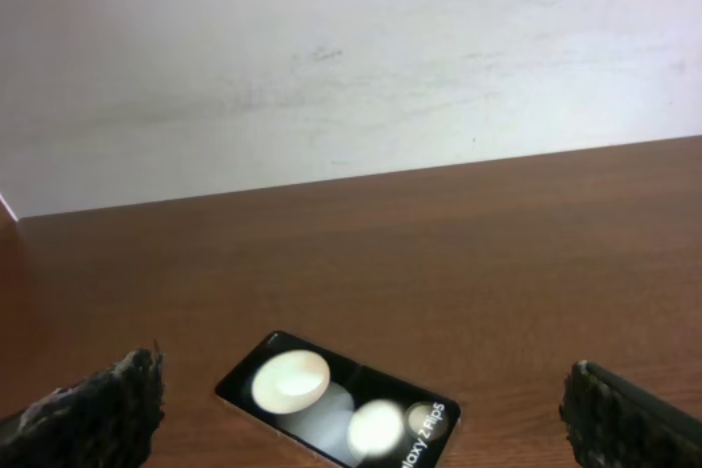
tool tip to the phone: 0.200 meters
